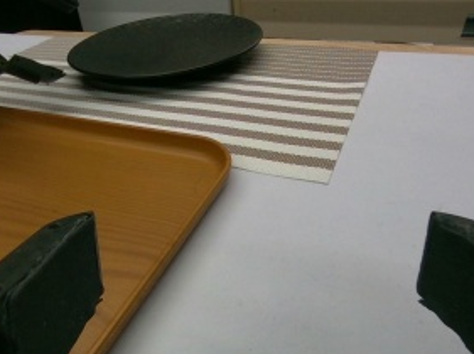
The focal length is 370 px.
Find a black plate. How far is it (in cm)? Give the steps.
Pixel: (162, 46)
Opposite edges: (70, 65), (259, 27)
Apparent span = sqrt((259 - 70)**2 + (65 - 27)**2) = 193 px
Actual span ~ 20.1 cm
Depth = focal length * actual span / apparent span = 370 * 20.1 / 193 = 38.5 cm
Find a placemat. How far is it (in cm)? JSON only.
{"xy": [272, 105], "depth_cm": 30.2}
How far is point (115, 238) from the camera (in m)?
0.191
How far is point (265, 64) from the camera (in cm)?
37.5
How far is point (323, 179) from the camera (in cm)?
22.1
